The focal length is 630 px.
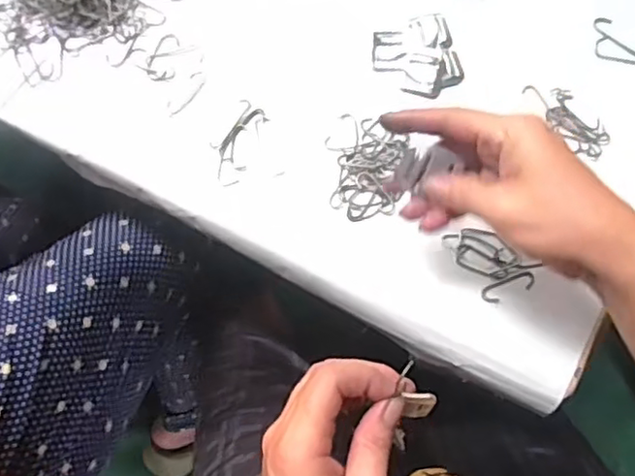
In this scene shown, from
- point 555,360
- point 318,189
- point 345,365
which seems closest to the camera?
point 345,365

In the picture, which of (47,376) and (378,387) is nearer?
(378,387)

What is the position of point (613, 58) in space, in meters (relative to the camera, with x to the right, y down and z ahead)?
(0.223, -0.133, 0.479)

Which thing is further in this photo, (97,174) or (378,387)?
(97,174)

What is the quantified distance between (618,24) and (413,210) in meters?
0.259

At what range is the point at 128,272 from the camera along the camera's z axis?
573mm

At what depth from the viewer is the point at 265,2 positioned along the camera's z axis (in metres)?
0.524

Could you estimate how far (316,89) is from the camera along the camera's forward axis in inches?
19.37

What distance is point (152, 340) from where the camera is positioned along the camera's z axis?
1.968ft

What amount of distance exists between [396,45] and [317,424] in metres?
0.311

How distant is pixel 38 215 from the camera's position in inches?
30.62

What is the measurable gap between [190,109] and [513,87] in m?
0.243

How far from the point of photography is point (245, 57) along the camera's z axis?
0.506 meters

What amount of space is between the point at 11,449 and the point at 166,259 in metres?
0.214

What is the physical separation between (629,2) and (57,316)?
0.514 m

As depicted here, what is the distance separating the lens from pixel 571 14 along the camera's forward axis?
1.634 ft

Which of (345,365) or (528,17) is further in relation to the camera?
(528,17)

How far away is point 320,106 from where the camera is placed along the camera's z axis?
1.600ft

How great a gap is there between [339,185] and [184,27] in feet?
0.609

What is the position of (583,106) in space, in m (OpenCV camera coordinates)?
(0.196, -0.096, 0.469)

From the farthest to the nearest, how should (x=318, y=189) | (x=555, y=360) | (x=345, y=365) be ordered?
(x=318, y=189) → (x=555, y=360) → (x=345, y=365)

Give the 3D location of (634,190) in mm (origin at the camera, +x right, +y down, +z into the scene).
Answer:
(226, -33, 446)

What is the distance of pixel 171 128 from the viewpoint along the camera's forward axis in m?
0.489
